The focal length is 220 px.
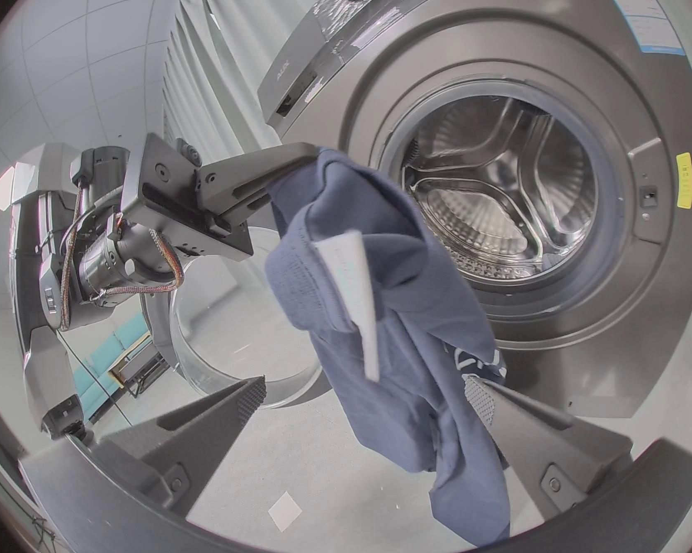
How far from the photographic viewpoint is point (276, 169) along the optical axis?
0.364 ft

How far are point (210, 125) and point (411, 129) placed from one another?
1.779 m

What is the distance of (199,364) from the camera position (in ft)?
1.146

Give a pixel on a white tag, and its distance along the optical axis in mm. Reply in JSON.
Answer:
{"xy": [352, 285], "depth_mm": 71}

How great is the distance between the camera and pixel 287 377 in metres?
0.415

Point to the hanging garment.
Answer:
[394, 310]

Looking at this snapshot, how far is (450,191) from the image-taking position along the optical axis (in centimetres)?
51.3

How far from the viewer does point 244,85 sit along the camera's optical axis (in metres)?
0.950

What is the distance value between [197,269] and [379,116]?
0.353 meters

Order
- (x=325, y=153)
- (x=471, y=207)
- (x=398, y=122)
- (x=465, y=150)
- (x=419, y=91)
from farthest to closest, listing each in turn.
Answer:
(x=471, y=207), (x=465, y=150), (x=398, y=122), (x=419, y=91), (x=325, y=153)

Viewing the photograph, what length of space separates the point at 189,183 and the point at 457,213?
0.601 m

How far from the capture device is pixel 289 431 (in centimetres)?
65.6

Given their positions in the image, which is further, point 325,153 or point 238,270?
point 238,270

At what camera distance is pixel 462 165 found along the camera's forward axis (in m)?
0.444

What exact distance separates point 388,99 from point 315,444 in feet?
2.762

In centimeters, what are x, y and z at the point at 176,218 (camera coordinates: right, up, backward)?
(-9.0, 3.0, -9.5)

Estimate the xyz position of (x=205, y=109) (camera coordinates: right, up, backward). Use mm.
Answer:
(-1074, 1228, -1181)

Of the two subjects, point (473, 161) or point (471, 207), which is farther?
point (471, 207)

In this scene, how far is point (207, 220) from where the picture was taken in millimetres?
118
